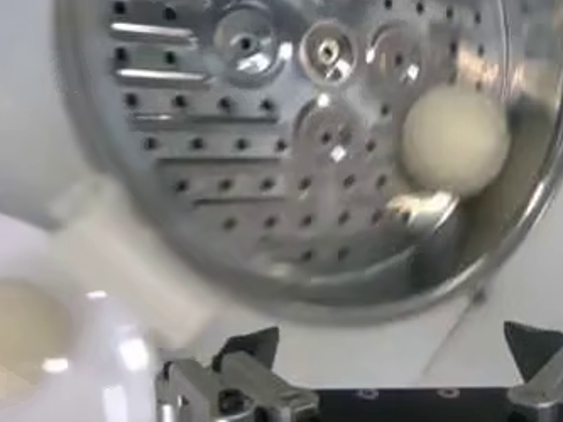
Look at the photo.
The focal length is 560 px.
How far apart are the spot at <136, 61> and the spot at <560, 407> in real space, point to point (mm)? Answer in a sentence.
It's about 258 millimeters.
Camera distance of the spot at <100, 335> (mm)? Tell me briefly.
Looks like 446 millimeters.
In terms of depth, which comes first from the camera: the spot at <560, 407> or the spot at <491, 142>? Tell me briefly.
The spot at <560, 407>.
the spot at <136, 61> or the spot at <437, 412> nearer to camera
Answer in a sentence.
That would be the spot at <437, 412>.
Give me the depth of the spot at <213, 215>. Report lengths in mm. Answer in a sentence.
The depth is 334 millimeters.
